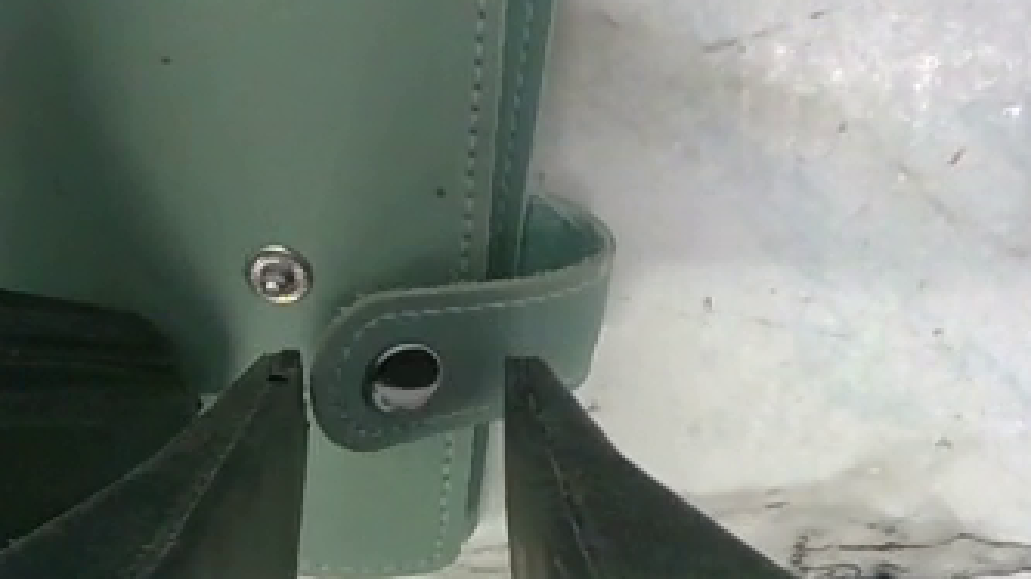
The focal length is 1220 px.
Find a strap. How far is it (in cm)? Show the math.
Position in the image: (546, 311)
Endpoints: (319, 427), (611, 258)
Apparent span = sqrt((611 - 319)**2 + (427 - 258)**2) = 337 px
Actual span ~ 4.3 cm
Distance = focal length * actual span / apparent span = 1220 * 4.3 / 337 = 15.6 cm
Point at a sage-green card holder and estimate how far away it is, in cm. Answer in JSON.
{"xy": [243, 63], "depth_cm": 14.1}
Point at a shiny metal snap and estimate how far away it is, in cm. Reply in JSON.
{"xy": [277, 274], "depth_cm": 15.5}
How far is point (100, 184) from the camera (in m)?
0.15
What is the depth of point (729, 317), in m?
0.17
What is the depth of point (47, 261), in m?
0.16
